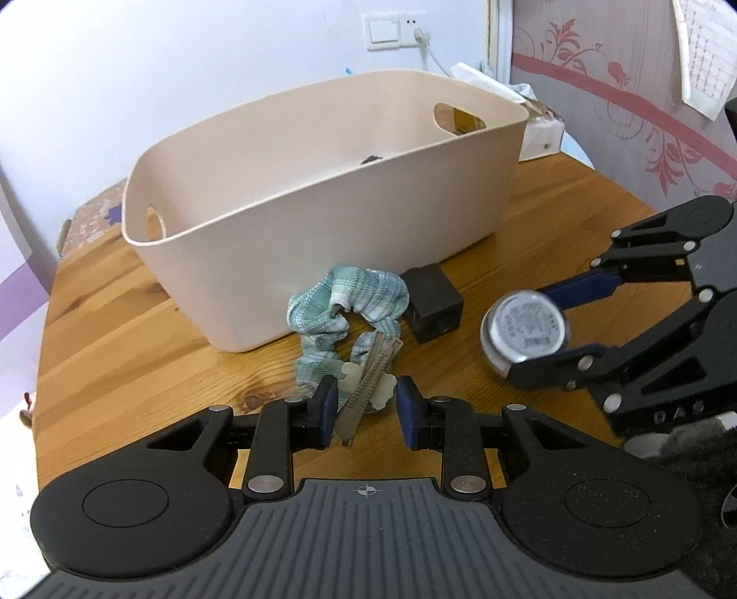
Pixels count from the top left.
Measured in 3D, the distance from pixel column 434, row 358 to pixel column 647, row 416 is 15.1 cm.
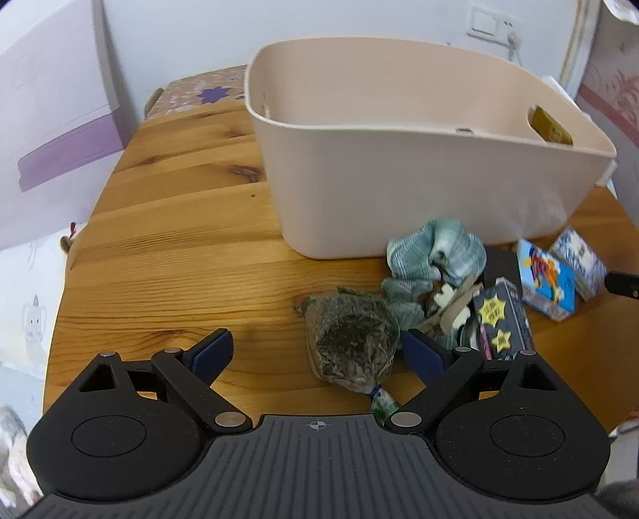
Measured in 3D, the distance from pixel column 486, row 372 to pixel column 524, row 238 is 19.4 cm.
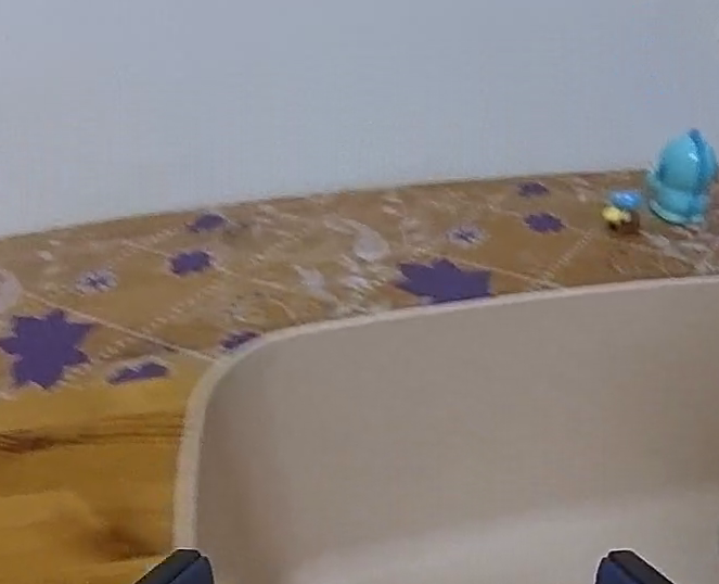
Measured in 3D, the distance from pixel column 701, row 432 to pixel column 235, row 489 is 19.7 cm.
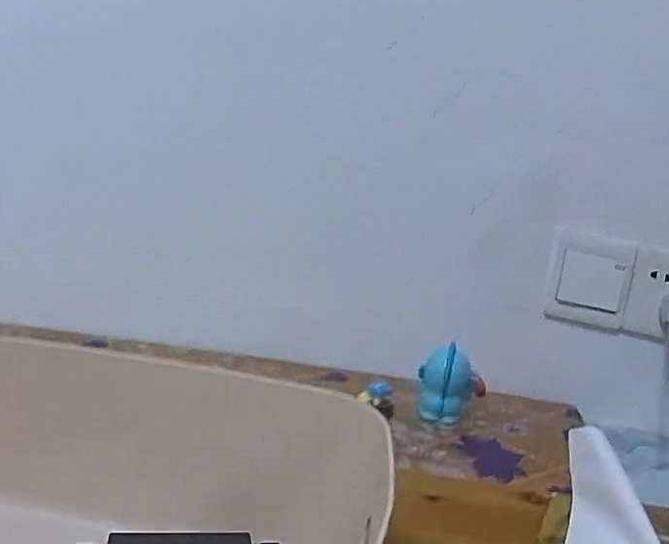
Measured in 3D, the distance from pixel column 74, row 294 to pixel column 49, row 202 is 10.5 cm.
